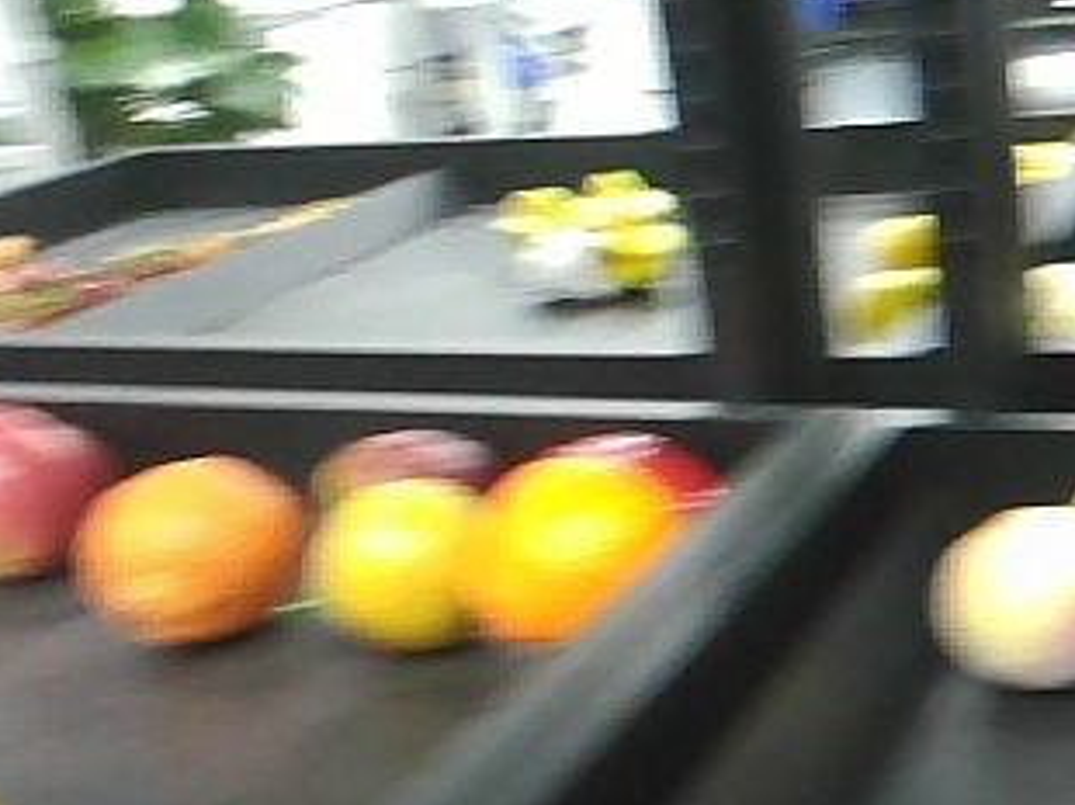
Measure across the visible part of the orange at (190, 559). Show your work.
Real span ≈ 9.0 cm
Edge pixels: (190, 459), (190, 640)
Apparent span = 640 - 459 = 181 px
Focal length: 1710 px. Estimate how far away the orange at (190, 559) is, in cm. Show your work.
Distance from the camera = focal length * real span / apparent span = 1710 * 9.0 / 181 = 85.0 cm
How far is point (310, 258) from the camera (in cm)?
162.1
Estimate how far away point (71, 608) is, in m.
0.94
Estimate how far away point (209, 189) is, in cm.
200.0
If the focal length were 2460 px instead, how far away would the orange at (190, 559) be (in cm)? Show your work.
Distance from the camera = focal length * real span / apparent span = 2460 * 9.0 / 181 = 122.3 cm
